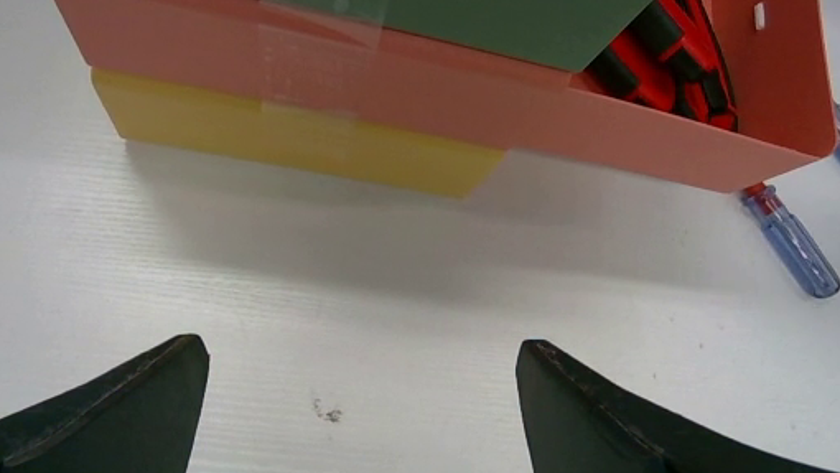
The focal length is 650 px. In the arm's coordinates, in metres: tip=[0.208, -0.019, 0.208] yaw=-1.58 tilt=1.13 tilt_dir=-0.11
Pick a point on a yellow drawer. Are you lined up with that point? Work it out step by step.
Yellow drawer: at (279, 137)
Where the gripper would land if lowered vertically: (296, 398)
Offset right in the picture ~ -0.017 m
Offset up in the picture ~ 0.127 m
Picture right, in the arm's axes = (cos(yaw), sin(yaw)) = (cos(-1.58), sin(-1.58)) = (-0.009, -1.000)
Picture up, in the arm's axes = (-sin(yaw), cos(yaw)) = (1.000, -0.009)
Move = offset right * picture right + offset up * picture up = -0.017 * (-0.009, -1.000) + 0.127 * (1.000, -0.009) = (0.127, 0.016) m
New position = tip + move = (0.208, -0.019) + (0.127, 0.016) = (0.335, -0.003) m
Length of the move = sqrt(0.127**2 + 0.016**2) = 0.128 m
Lined up (within 0.02 m)? 0.128 >= 0.02, so no
